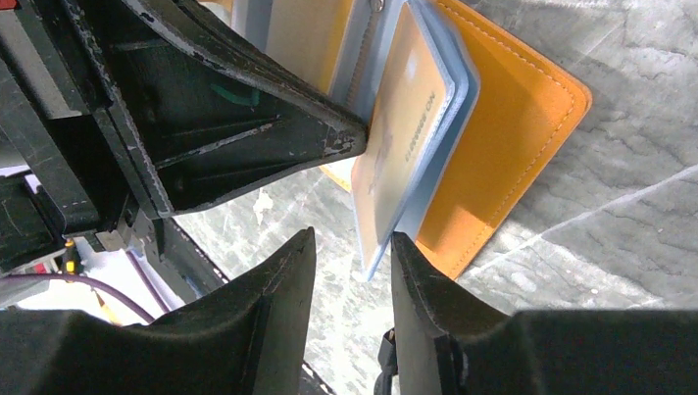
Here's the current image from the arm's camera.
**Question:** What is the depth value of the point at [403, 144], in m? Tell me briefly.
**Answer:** The point at [403, 144] is at a depth of 0.133 m.

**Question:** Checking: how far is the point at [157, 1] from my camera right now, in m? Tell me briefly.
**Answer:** Seen from the camera, the point at [157, 1] lies at a depth of 0.120 m.

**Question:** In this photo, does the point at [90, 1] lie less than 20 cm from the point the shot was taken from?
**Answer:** yes

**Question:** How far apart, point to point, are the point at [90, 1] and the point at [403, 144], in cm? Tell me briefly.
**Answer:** The straight-line distance between the point at [90, 1] and the point at [403, 144] is 9.4 cm.

